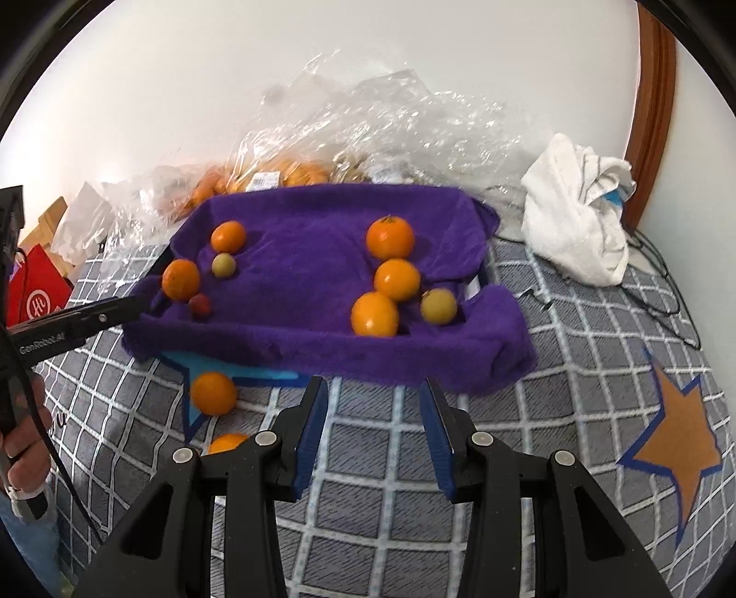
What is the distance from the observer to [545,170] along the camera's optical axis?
0.246 meters

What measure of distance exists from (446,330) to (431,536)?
138 millimetres

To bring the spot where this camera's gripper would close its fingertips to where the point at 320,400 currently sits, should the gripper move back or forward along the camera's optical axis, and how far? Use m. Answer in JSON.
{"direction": "back", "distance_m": 0.032}

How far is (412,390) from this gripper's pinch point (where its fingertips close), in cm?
6.0

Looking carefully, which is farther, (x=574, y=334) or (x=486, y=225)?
(x=486, y=225)

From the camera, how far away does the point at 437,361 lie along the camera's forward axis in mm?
165

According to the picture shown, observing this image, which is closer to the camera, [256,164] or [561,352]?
[561,352]

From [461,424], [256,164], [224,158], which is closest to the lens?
[461,424]

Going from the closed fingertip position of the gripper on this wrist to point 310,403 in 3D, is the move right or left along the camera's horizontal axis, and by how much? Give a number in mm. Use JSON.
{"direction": "left", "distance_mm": 23}

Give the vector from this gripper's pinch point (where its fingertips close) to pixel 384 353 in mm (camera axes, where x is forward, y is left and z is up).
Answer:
(39, -5, 13)

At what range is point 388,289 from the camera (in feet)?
0.687

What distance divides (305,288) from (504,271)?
184 millimetres

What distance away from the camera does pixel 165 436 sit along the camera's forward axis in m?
0.156

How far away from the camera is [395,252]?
0.785ft

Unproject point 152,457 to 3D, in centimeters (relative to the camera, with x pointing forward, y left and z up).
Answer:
(14.3, 16.6, -10.9)

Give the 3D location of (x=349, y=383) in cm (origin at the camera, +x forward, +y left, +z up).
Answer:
(18.8, 1.6, -4.8)

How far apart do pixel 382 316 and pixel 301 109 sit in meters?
0.356

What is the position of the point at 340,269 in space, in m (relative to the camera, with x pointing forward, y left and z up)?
(0.251, 0.030, 0.039)

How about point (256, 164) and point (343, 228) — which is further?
point (256, 164)

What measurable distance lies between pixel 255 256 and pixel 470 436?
26.5 cm

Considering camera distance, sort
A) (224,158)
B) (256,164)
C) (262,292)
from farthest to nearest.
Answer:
(224,158) > (256,164) > (262,292)

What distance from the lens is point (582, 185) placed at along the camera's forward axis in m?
0.210

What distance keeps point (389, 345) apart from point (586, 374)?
15.7 centimetres

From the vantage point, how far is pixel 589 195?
0.698 feet

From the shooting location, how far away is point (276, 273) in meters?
0.253

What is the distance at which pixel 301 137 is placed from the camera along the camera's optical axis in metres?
0.355
